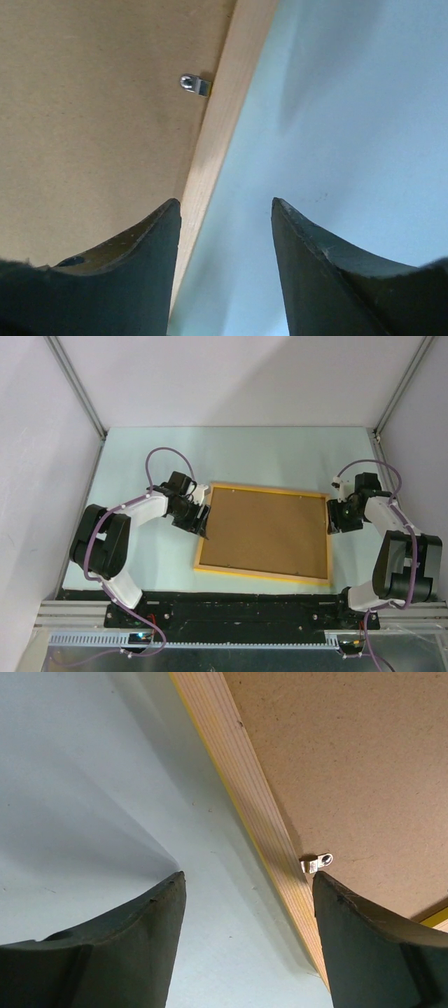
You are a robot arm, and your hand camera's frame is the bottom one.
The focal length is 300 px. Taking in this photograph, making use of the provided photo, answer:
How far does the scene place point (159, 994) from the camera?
0.108m

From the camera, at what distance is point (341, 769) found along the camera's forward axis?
0.134 metres

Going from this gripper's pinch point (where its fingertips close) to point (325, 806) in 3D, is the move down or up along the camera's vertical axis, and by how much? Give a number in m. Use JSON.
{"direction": "up", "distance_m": 0.036}

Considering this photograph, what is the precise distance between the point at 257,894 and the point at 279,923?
0.030 metres

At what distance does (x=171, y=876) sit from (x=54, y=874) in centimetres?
5.1

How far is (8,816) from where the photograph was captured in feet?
0.408

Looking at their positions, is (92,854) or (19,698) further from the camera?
(92,854)

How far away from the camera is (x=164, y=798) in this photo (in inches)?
5.24

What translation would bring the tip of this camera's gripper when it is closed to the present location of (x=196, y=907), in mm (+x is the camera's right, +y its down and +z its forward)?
(-27, 17, 17)

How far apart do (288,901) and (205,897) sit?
4.5 centimetres

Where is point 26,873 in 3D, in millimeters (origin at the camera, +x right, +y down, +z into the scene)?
(-84, 15, 137)

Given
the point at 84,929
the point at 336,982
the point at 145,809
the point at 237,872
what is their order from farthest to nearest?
the point at 237,872
the point at 145,809
the point at 336,982
the point at 84,929

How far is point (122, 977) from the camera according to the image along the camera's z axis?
0.079 m

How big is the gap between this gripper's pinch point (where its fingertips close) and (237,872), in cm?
1.3

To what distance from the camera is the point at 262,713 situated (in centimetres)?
11.5

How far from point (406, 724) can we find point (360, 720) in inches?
0.99

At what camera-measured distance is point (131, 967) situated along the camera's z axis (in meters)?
0.085

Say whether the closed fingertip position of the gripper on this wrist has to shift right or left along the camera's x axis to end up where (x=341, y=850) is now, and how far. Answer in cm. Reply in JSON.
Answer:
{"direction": "right", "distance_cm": 5.1}

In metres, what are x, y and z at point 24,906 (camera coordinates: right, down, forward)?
(-0.090, 0.030, 0.144)

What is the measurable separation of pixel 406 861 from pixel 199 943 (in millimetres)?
132

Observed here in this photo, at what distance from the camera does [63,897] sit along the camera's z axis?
146 mm

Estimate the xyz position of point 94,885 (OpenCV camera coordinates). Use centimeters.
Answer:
(-6.0, 2.1, 14.6)

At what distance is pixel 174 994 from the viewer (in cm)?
19.6

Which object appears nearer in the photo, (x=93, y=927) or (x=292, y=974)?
(x=93, y=927)

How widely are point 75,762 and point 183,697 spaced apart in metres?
0.048

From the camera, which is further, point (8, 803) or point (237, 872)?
point (237, 872)

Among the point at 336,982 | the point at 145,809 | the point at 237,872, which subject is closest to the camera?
the point at 336,982
